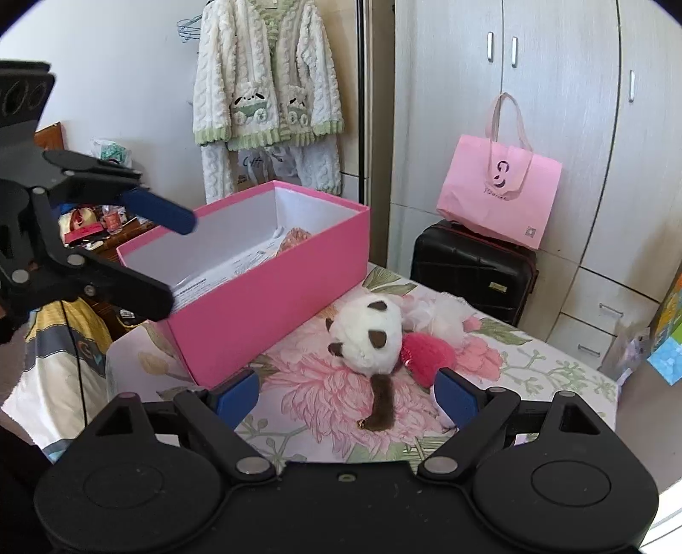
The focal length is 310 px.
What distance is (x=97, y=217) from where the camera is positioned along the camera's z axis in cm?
98.5

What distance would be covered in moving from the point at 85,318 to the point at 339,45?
4.591ft

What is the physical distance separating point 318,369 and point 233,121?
91.8 cm

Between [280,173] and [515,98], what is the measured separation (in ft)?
3.824

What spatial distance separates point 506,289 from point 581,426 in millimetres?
786

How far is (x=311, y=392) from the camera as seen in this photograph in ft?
1.019

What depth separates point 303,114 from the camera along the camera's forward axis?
1.013 meters

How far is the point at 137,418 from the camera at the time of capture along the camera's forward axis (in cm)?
6.6

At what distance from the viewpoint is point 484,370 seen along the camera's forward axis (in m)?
0.328

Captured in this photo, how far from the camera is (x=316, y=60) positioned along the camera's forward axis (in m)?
0.896

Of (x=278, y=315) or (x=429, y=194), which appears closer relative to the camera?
(x=278, y=315)

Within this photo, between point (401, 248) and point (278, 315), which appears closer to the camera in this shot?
point (278, 315)

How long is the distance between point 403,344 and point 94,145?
1.520 metres

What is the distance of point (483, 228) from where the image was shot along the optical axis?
2.608 feet

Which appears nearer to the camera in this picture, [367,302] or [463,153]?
[367,302]

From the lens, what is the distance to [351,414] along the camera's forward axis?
292 mm

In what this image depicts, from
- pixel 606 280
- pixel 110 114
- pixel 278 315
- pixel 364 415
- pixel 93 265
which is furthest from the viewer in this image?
pixel 110 114

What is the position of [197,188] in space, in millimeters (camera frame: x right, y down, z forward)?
(-784, -604, 1477)

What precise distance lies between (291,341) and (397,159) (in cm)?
86.8

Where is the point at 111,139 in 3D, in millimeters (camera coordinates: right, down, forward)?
(-1068, -741, 1008)

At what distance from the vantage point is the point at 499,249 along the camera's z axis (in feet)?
2.604

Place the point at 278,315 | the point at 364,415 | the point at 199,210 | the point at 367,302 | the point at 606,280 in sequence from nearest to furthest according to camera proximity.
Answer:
the point at 364,415 → the point at 367,302 → the point at 278,315 → the point at 199,210 → the point at 606,280

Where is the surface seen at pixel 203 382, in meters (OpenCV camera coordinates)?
(-0.146, 0.083, 0.297)
